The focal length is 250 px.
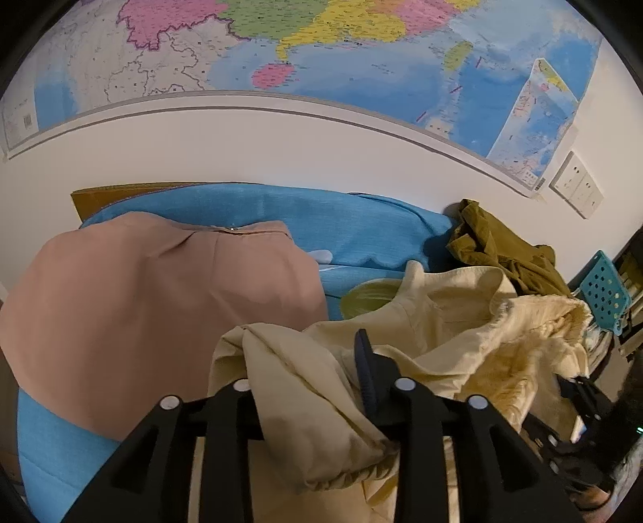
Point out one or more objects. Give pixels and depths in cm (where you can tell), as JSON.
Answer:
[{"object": "crumpled olive garment", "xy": [498, 245], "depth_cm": 29.1}, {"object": "blue cover", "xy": [361, 229], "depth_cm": 29.4}, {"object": "cream garment", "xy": [305, 402], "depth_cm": 7.4}, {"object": "folded pink garment", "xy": [160, 314], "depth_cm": 15.6}, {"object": "turquoise basket", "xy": [603, 290]}]

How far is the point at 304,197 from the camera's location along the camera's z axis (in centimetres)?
27.0

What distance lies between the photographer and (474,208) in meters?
0.276

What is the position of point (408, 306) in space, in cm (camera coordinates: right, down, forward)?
(8.3, 2.7, 22.0)

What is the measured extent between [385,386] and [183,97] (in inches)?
10.79

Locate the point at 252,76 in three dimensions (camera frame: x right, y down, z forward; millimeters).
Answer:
(-60, -179, 160)

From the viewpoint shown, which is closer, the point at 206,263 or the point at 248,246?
the point at 206,263

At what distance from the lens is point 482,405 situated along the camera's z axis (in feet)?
0.201

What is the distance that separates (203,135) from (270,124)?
0.070 m

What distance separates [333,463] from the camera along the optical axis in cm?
6.2

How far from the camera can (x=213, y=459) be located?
0.047m

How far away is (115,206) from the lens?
0.228 meters

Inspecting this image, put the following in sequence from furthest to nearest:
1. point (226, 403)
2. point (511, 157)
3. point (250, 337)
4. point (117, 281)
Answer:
1. point (511, 157)
2. point (117, 281)
3. point (250, 337)
4. point (226, 403)

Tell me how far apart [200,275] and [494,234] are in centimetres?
37.6

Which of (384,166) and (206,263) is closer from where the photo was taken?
(206,263)

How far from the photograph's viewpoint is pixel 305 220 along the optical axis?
0.926 ft

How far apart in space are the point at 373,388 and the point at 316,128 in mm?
228

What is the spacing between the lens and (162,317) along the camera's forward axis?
0.155m
